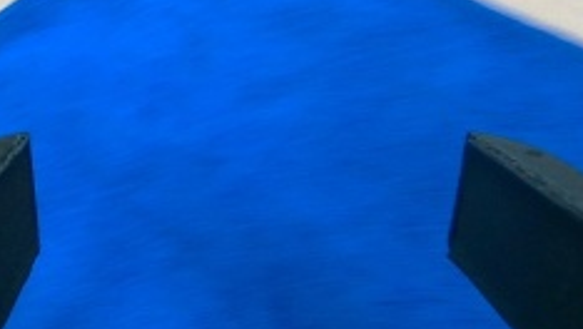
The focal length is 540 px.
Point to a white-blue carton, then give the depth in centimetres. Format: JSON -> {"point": null, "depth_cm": null}
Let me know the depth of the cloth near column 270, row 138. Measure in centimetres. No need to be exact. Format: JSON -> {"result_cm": 19}
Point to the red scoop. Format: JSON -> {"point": null}
